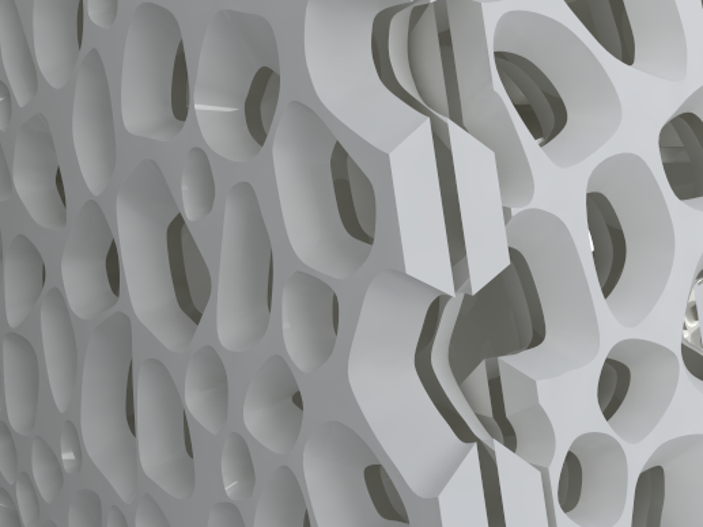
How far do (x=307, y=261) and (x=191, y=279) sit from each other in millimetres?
408

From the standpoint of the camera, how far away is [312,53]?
45.3 inches

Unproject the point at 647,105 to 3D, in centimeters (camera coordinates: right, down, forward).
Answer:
(31, -17, 124)

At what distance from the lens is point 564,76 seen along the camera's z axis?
4.04ft

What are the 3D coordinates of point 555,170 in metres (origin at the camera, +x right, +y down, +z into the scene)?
(0.20, -0.09, 1.16)

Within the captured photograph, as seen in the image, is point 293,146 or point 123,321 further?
point 123,321

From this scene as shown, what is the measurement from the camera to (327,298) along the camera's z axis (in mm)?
1233

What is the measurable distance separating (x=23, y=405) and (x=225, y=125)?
2.66ft

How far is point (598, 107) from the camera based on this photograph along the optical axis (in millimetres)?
1230

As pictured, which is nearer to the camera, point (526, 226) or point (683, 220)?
point (526, 226)

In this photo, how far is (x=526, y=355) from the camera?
116cm

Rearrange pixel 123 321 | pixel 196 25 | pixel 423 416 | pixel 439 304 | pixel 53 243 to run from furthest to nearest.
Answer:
1. pixel 53 243
2. pixel 123 321
3. pixel 196 25
4. pixel 439 304
5. pixel 423 416

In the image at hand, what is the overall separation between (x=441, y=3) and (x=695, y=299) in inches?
166

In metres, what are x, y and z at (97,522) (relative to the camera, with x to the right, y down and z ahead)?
(-0.37, 0.38, 1.77)

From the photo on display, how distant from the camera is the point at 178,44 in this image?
147 cm

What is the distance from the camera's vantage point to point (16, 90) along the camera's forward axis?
181cm

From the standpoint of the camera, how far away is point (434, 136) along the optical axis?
119 cm

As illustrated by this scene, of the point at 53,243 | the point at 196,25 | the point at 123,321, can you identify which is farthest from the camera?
the point at 53,243

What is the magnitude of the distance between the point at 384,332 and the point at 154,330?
1.50 feet

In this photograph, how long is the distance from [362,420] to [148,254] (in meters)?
0.52

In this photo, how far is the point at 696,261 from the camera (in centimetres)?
125

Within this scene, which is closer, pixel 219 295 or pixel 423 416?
pixel 423 416

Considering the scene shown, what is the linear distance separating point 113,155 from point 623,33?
2.23 feet
